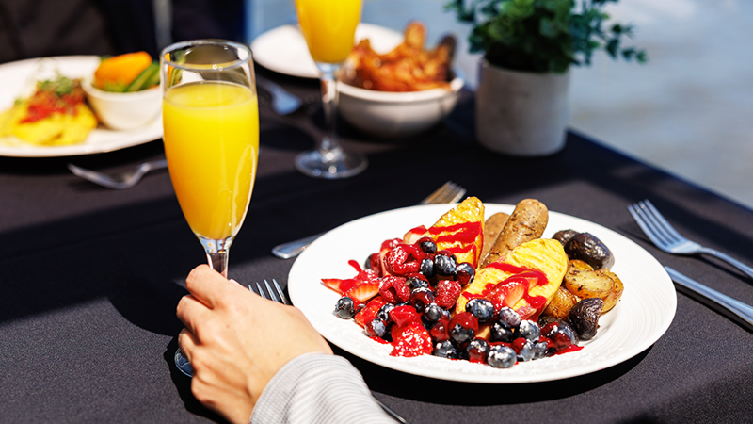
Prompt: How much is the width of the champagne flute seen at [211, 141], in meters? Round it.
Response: Just about 0.06 meters.

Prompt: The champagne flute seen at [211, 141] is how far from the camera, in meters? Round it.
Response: Maybe 0.56 meters.

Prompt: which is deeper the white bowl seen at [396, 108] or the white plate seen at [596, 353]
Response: I think the white bowl.

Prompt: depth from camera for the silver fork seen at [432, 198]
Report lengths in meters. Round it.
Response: About 0.73 meters.

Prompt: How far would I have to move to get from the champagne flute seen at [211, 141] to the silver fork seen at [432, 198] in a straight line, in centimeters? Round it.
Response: Close to 24 centimeters.

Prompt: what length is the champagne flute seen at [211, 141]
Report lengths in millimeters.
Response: I'd say 218 millimeters.

